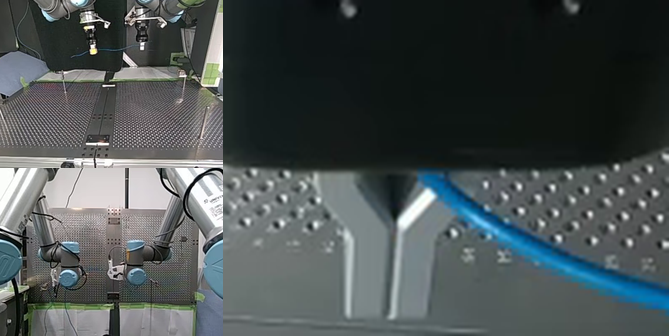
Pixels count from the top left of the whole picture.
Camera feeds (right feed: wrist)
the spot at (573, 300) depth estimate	56.8 cm
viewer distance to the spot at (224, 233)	57.4 cm
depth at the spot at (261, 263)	56.1 cm
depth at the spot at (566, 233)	60.2 cm
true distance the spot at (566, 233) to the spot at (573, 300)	4.9 cm
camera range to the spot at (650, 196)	62.9 cm
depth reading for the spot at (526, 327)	55.1 cm
